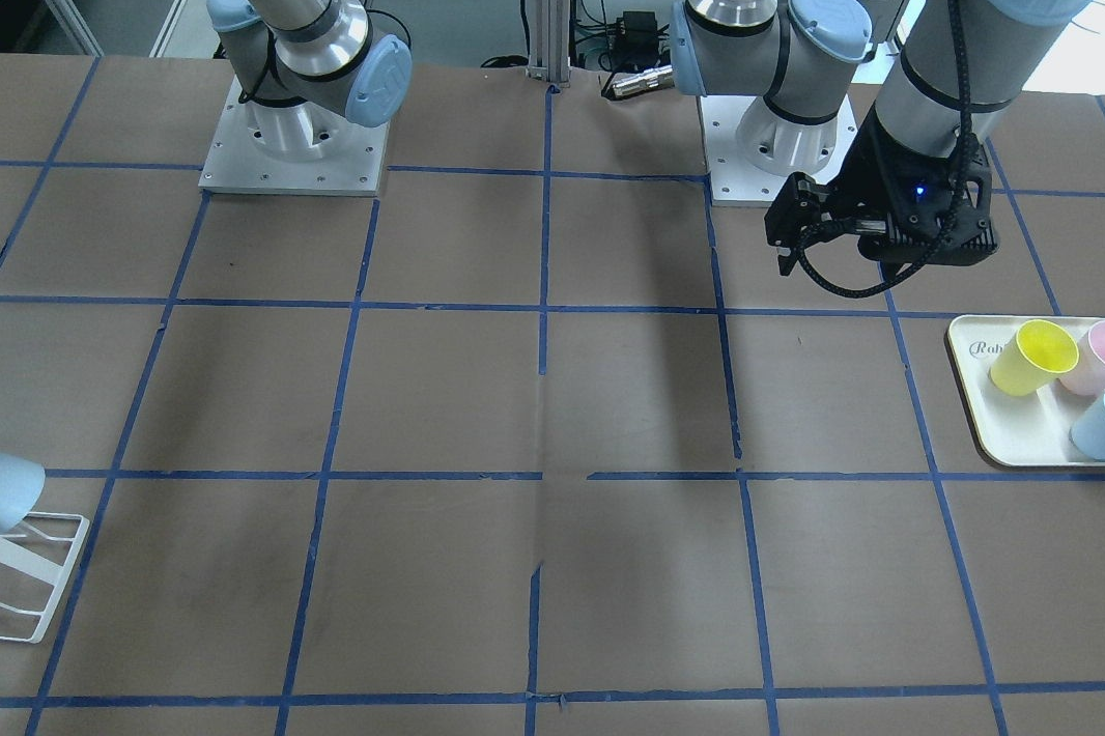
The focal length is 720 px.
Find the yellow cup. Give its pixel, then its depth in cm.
(1041, 350), 92.2 cm
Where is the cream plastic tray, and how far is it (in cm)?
(1029, 429), 91.0 cm
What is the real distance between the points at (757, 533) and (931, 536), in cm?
20.4
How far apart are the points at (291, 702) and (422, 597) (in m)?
0.156
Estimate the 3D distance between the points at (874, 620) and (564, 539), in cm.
35.1
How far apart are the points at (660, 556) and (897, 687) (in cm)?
27.7
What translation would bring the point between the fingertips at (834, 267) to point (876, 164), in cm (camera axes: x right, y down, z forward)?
-1.7, -5.1, -13.9
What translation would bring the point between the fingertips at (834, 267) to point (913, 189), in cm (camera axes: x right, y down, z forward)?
0.3, -3.2, -15.0
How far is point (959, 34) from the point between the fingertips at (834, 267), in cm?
25.3
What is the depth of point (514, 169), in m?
1.090
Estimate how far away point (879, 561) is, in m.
0.823
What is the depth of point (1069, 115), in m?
1.217
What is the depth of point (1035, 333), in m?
0.909
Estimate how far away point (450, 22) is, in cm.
230.8
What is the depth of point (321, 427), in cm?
87.2
